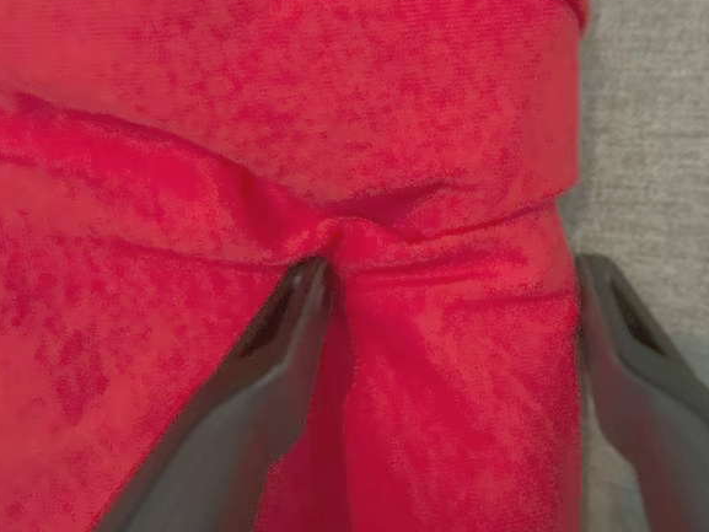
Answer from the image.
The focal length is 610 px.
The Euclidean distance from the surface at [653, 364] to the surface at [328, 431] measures 5.4 cm.
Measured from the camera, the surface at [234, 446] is 7.7 cm away.
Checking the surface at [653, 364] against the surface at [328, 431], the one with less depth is the surface at [653, 364].
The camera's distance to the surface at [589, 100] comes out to 9.7 cm.
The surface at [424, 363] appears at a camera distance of 9.5 cm.
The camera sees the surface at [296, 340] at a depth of 9.2 cm.
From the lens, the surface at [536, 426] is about 8.9 cm away.
